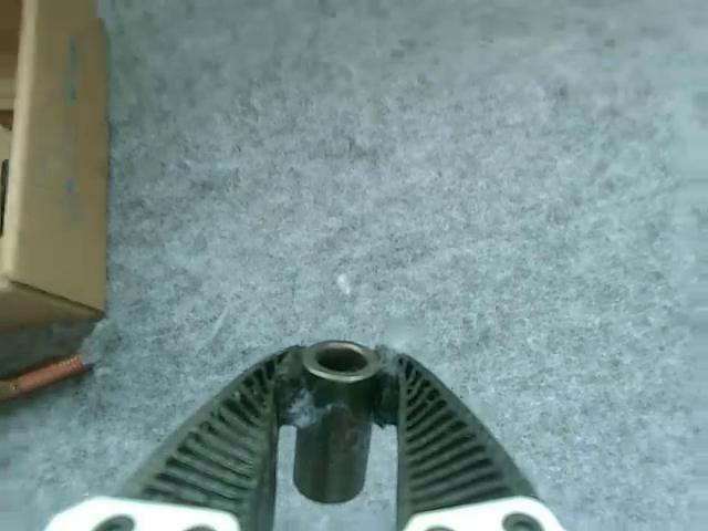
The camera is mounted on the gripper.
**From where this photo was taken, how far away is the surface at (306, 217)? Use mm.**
217 mm

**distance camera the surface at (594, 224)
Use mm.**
205 mm

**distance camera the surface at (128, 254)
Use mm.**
220 mm

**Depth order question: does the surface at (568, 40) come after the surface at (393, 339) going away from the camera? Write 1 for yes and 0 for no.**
1

